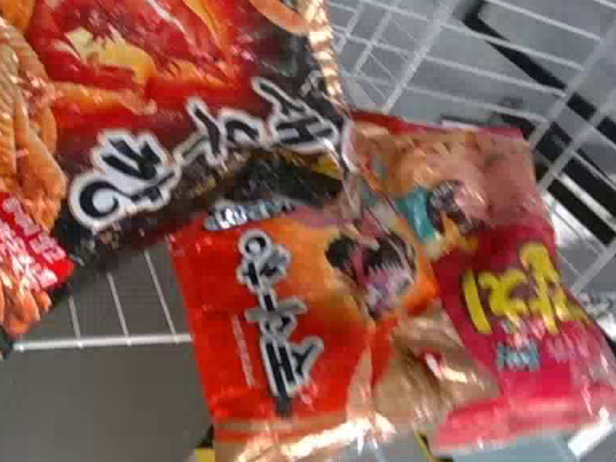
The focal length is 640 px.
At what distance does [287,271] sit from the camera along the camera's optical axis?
34.1cm

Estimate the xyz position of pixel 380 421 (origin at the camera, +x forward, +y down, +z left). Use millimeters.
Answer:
(320, 92, -34)

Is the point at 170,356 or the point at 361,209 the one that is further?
the point at 170,356

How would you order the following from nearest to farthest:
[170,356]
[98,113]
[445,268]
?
[98,113], [445,268], [170,356]

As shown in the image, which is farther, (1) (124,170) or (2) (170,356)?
(2) (170,356)

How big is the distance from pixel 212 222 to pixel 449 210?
167mm

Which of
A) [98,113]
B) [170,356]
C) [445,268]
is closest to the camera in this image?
[98,113]

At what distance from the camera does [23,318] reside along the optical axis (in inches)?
10.60

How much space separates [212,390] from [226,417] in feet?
0.054

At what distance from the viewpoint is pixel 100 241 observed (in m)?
0.268

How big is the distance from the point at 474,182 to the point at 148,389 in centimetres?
60.7

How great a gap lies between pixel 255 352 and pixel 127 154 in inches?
4.55

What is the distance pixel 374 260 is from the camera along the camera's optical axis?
13.34 inches

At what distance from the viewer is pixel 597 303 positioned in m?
3.612

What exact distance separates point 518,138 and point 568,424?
192 mm

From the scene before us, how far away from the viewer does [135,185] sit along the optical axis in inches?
10.48

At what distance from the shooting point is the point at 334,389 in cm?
30.5

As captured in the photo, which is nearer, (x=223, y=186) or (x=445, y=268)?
(x=223, y=186)

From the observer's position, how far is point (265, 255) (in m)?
0.344

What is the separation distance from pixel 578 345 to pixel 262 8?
0.280m

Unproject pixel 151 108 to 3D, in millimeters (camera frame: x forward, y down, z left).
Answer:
(267, -53, 68)

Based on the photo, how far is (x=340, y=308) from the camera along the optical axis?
33.0 cm

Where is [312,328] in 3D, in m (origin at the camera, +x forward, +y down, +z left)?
(0.322, 0.048, -0.001)
